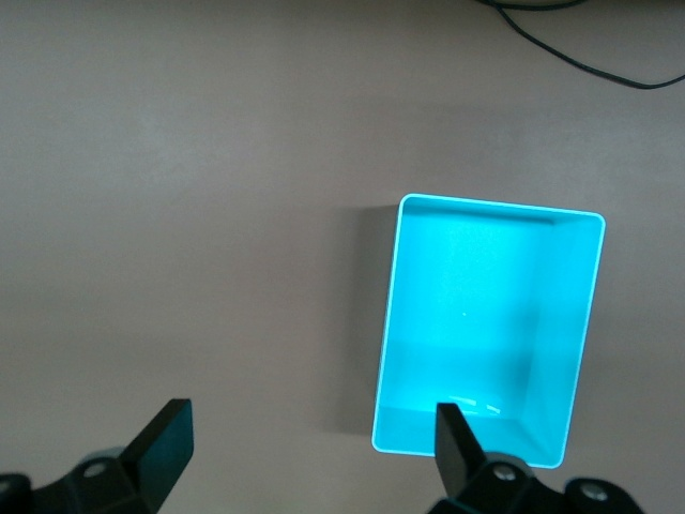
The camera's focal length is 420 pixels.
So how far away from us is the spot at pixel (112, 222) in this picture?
23.0 inches
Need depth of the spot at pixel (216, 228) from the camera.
22.9 inches
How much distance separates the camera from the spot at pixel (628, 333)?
23.4 inches
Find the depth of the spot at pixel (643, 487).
24.7 inches
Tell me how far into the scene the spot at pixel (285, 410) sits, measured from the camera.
24.3 inches
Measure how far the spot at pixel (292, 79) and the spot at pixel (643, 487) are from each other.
31.2 inches
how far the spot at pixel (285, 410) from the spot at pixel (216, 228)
11.3 inches
